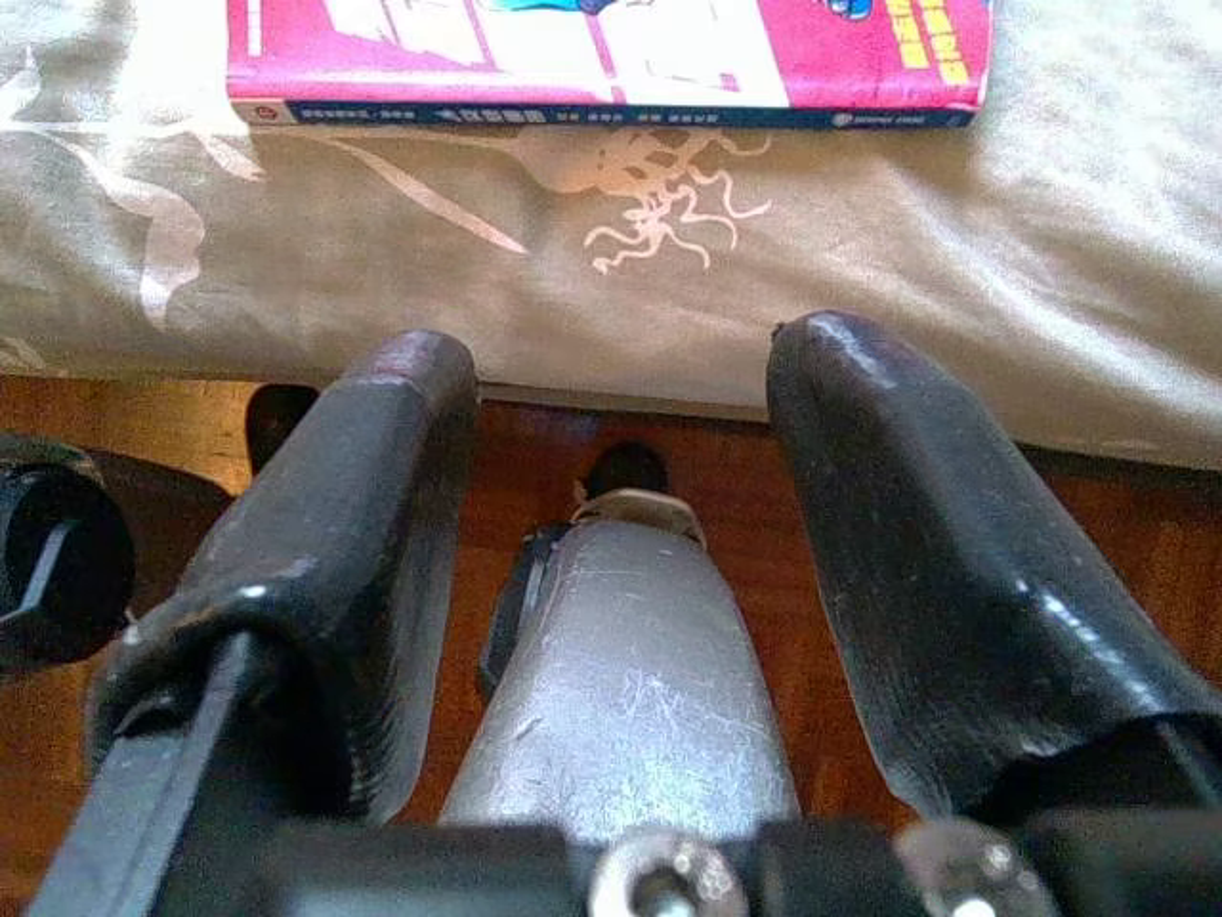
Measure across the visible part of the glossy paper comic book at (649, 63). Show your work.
Actual size ≈ 21.6 cm
Endpoints: (230, 63), (986, 63)
Size in the image = 986 - 230 = 756 px
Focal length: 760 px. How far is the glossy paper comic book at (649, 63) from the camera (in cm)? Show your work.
Depth = focal length × actual size / size in the image = 760 × 21.6 / 756 = 21.7 cm
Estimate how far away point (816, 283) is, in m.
0.229
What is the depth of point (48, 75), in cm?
23.3
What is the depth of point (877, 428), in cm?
6.9
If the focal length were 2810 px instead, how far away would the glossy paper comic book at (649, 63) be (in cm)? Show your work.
Depth = focal length × actual size / size in the image = 2810 × 21.6 / 756 = 80.3 cm
